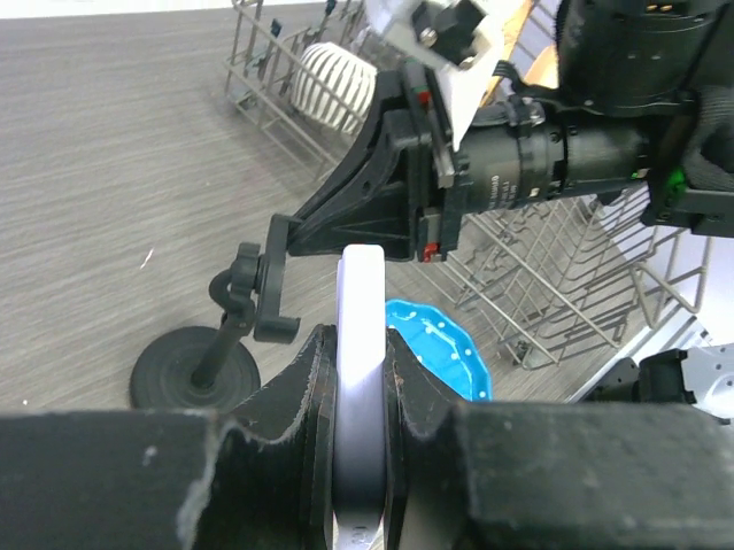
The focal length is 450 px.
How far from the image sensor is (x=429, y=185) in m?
0.225

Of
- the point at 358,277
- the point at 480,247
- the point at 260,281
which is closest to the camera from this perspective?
the point at 358,277

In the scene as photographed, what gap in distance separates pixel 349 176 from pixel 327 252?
5.5 centimetres

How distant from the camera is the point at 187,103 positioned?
541 mm

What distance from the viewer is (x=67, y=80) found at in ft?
1.617

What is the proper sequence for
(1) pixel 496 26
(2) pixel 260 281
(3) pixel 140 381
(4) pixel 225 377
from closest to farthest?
1. (1) pixel 496 26
2. (2) pixel 260 281
3. (3) pixel 140 381
4. (4) pixel 225 377

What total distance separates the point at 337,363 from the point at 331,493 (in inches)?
1.12

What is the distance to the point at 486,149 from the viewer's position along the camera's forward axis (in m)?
0.223

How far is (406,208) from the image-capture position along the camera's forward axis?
245 millimetres

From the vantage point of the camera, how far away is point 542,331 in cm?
61.0

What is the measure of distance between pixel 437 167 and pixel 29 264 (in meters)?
0.395

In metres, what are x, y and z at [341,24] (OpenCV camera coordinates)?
(-0.037, -0.369, 0.662)

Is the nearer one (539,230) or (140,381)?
(140,381)

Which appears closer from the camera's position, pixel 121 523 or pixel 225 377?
pixel 121 523

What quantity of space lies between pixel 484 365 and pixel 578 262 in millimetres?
281

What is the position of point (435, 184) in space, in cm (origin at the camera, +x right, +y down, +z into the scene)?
(3.4, -4.5, 22.4)

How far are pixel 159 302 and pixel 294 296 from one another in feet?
0.443

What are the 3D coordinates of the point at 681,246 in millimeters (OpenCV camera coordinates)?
(517, -47, 733)

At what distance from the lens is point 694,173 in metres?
0.211

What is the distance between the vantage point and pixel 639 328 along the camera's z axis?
0.695 meters

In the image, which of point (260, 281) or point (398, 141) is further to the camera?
point (260, 281)

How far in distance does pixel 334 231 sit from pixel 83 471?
0.238 meters

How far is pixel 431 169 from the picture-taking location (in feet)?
0.705
